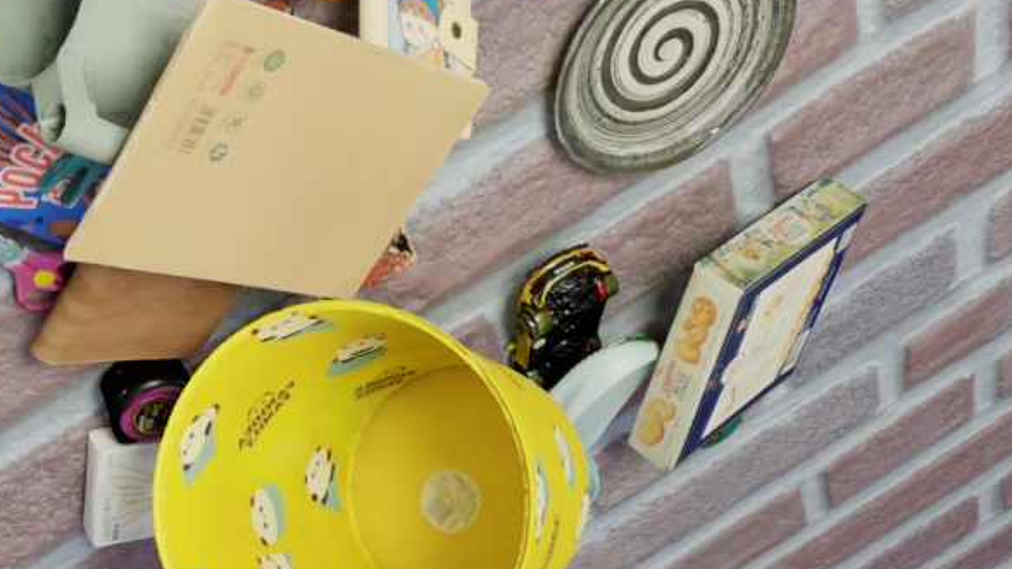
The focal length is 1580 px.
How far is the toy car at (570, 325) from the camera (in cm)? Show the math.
Edge pixels: (584, 243), (539, 386)
True size ~ 10.8 cm
Size in the image = sqrt((584 - 539)**2 + (386 - 243)**2) = 150 px
Distance = focal length * true size / size in the image = 1580 * 10.8 / 150 = 113.8 cm
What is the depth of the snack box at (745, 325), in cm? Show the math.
Edge pixels: (798, 192), (675, 466)
True size ~ 22.7 cm
Size in the image = sqrt((798 - 675)**2 + (466 - 192)**2) = 300 px
Distance = focal length * true size / size in the image = 1580 * 22.7 / 300 = 119.6 cm
